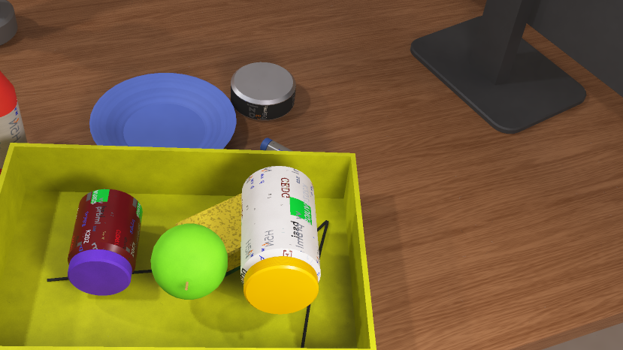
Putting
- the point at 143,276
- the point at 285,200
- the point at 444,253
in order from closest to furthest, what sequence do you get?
the point at 285,200
the point at 143,276
the point at 444,253

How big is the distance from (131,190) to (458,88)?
469 millimetres

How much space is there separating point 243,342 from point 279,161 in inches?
8.32

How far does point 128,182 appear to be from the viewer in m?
0.935

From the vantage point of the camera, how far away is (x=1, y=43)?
1112 millimetres

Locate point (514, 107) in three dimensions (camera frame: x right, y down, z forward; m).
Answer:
(0.276, -0.092, 1.103)

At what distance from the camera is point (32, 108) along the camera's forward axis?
103.8 cm

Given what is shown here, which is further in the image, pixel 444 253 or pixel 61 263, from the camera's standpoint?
pixel 444 253

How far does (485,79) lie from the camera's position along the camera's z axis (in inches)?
44.82

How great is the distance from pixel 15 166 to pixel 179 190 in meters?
0.181

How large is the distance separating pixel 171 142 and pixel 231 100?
10.7cm

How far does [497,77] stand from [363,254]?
1.380ft

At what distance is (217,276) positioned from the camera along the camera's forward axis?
2.580 feet

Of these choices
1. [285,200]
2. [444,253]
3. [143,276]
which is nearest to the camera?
[285,200]

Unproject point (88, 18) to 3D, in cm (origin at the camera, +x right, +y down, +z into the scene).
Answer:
(-32.2, -22.6, 117.6)

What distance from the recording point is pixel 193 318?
84.0 cm

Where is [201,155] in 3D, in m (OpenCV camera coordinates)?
(-0.122, -0.022, 0.908)

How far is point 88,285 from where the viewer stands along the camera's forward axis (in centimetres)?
82.8

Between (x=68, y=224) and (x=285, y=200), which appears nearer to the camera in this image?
(x=285, y=200)

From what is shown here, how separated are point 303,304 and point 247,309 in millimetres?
97

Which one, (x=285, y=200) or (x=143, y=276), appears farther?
(x=143, y=276)

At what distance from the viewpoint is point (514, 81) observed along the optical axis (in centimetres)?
114.2

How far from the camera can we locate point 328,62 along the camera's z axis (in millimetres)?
1152
